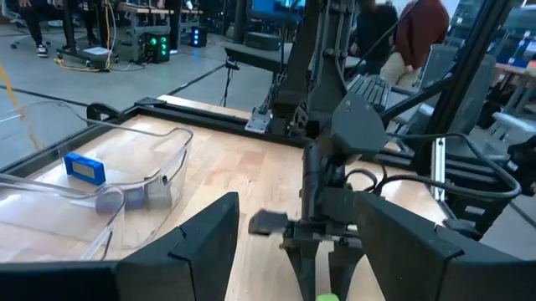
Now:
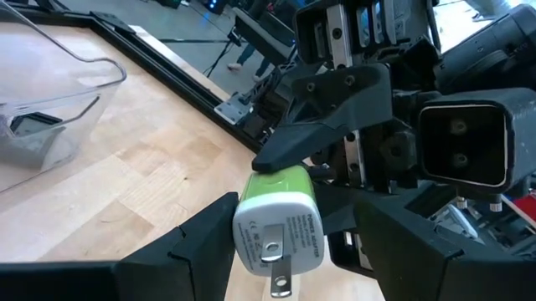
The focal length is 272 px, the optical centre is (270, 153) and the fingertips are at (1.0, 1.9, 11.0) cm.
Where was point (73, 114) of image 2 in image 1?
[175, 170]
